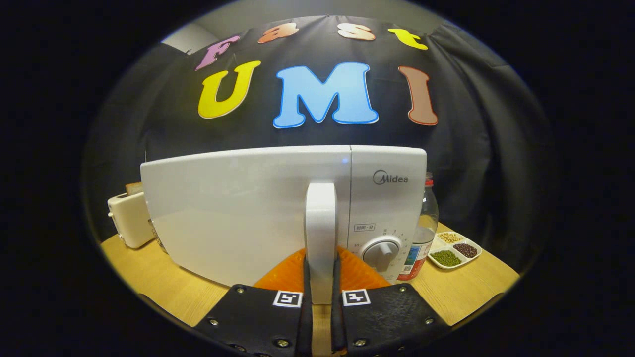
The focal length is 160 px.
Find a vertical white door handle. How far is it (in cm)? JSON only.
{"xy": [321, 233], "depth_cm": 10.1}
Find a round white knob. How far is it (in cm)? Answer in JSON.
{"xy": [381, 252], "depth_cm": 12.7}
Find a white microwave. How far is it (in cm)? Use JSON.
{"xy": [238, 217], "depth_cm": 12.9}
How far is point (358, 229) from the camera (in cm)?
13.1
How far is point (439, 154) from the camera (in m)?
0.465
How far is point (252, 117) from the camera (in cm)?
47.4
